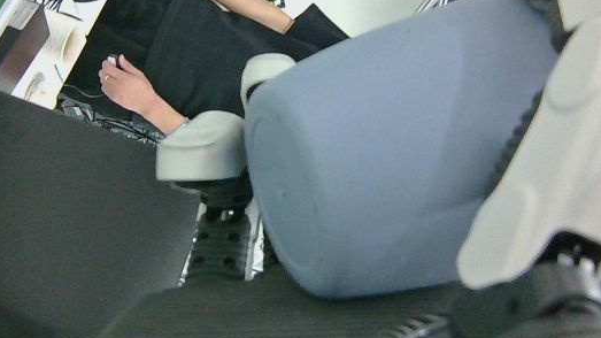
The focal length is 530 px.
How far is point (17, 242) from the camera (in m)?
0.557
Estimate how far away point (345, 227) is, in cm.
9.8
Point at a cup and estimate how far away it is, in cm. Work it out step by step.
Position in the image: (401, 181)
Endpoints: (373, 32), (456, 271)
Size in pixels = √((456 − 373)² + (271 − 32)²) = 253 px
Actual size ≈ 5.1 cm
Depth = focal length × actual size ÷ size in pixels = 530 × 5.1 ÷ 253 = 10.7 cm
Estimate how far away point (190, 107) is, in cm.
129.3
